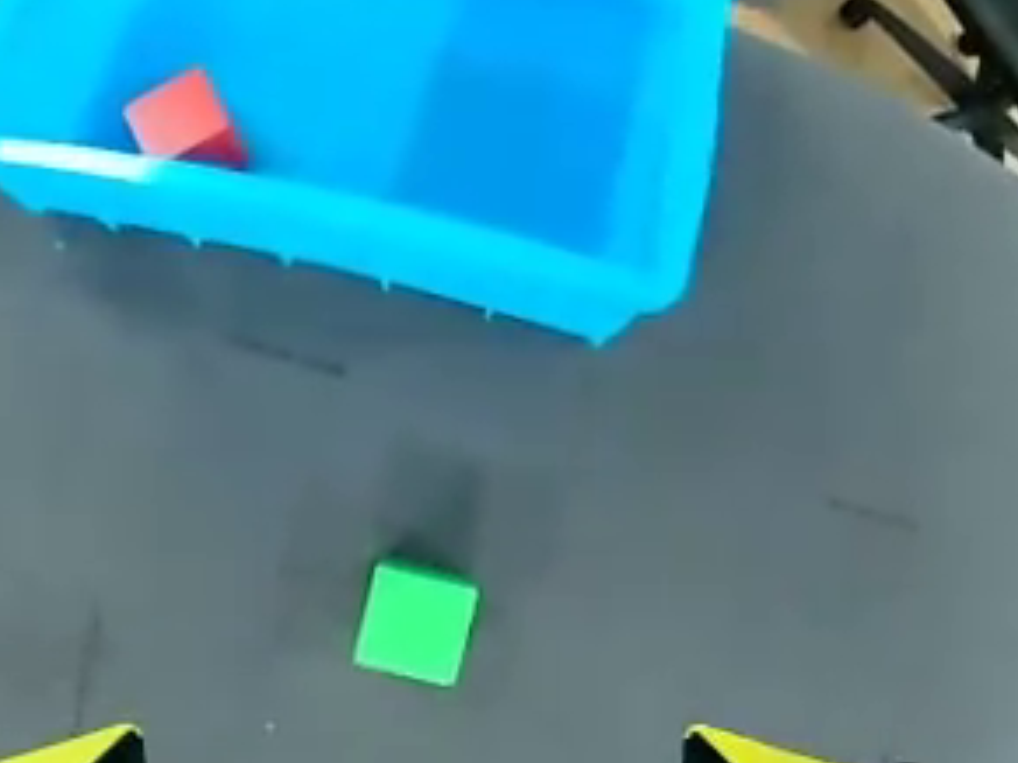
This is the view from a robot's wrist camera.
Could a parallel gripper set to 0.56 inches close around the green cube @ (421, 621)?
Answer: nope
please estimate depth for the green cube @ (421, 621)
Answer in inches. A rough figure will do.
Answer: about 8 inches
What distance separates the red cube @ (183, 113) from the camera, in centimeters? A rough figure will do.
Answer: about 21 centimeters
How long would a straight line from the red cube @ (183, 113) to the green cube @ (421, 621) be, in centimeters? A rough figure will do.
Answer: about 18 centimeters
